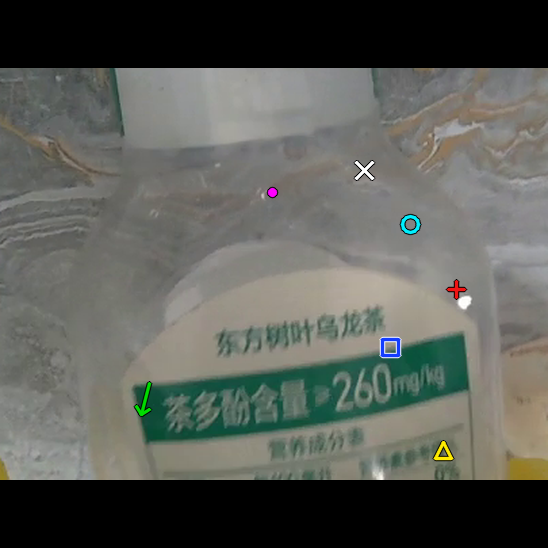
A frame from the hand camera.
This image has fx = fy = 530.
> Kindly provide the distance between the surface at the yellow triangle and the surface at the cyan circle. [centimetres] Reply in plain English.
roughly 6.8 centimeters
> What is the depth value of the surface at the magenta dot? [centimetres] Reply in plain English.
11.8 centimeters or so.
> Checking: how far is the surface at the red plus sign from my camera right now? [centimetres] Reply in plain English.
It's about 12.7 centimeters away.
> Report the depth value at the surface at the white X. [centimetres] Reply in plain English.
The depth is 12.0 centimeters.
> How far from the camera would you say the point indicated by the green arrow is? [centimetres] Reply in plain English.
Approximately 6.0 centimeters.
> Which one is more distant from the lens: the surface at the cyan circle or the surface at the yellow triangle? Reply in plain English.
That's the surface at the cyan circle.
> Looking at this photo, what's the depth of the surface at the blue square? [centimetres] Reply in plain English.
Roughly 6.1 centimeters from the viewpoint.
